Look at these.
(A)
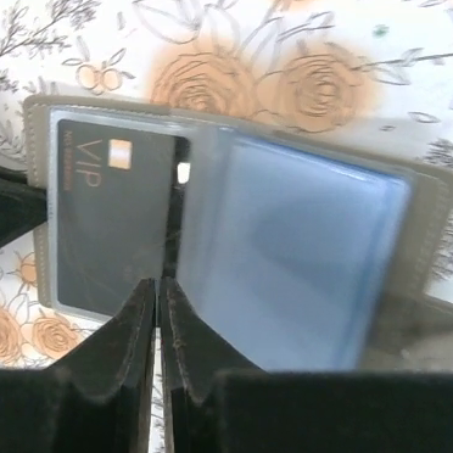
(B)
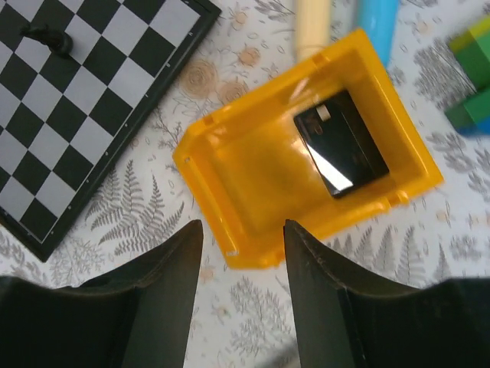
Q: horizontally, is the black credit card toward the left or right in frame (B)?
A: right
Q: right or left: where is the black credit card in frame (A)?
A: left
